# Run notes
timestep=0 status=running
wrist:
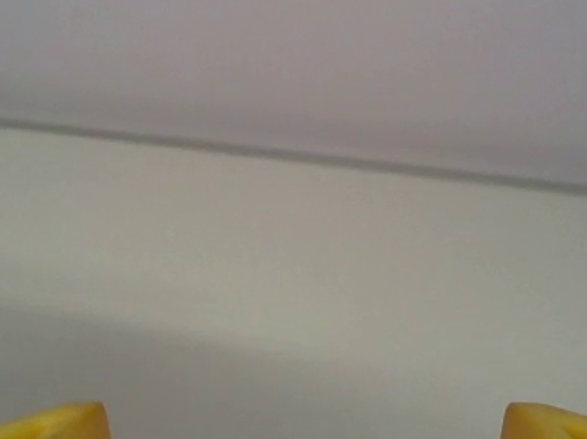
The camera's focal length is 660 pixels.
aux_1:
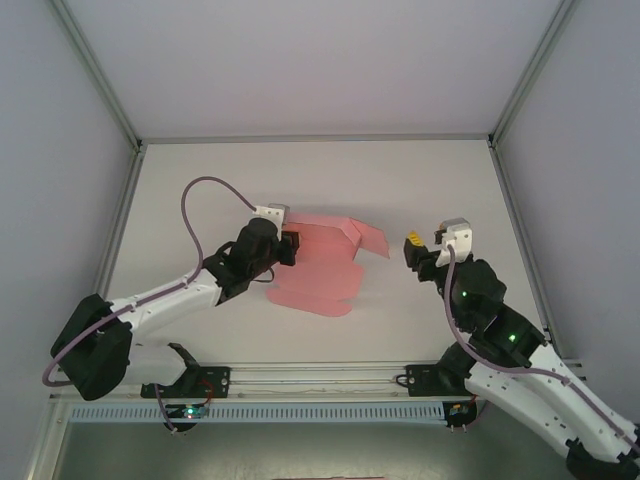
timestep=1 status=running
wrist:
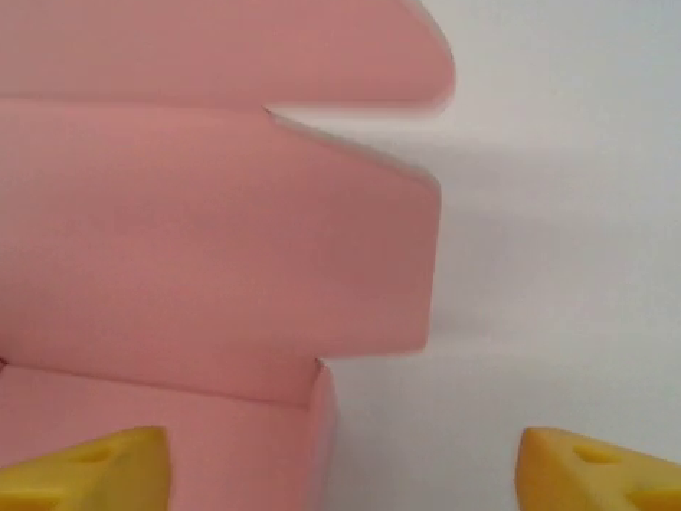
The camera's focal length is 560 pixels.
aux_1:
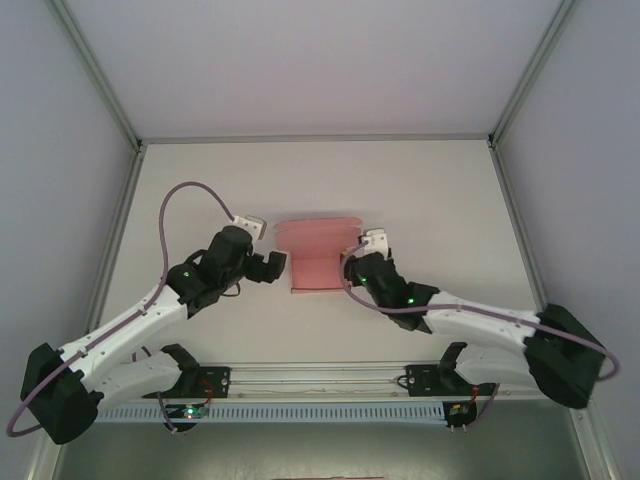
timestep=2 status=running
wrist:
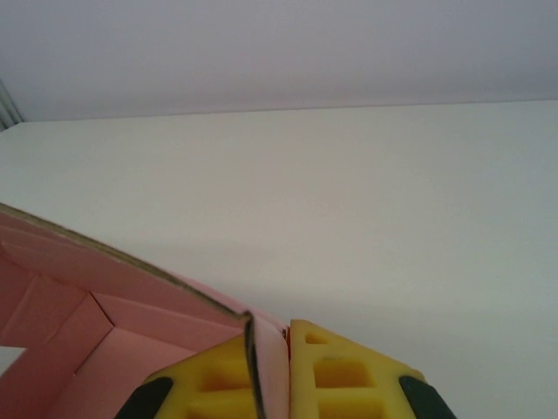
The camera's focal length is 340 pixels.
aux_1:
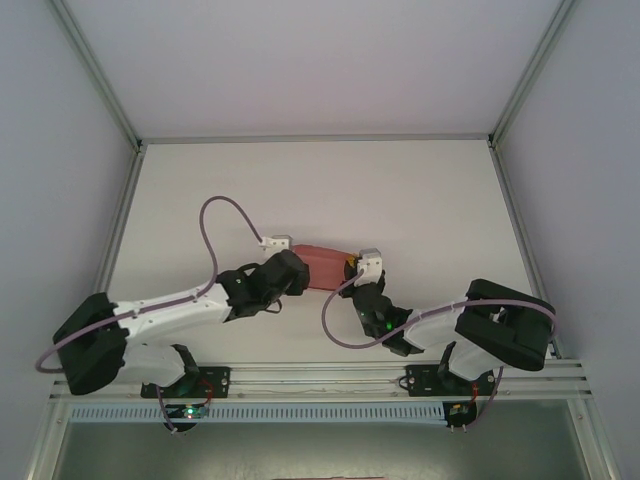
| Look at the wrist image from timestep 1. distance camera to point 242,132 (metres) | 0.102 |
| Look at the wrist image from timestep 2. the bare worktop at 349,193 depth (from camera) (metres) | 0.333 |
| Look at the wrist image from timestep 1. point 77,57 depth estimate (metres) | 0.096 |
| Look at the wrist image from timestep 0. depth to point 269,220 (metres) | 0.597 |
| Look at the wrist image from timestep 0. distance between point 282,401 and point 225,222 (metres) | 0.200 |
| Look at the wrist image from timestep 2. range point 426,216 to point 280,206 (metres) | 0.132 |
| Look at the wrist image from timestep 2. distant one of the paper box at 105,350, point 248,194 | point 248,194 |
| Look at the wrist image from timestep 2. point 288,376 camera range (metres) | 0.070 |
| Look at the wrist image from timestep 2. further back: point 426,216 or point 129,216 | point 129,216 |
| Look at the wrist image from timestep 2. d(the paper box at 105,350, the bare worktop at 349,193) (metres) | 0.238 |
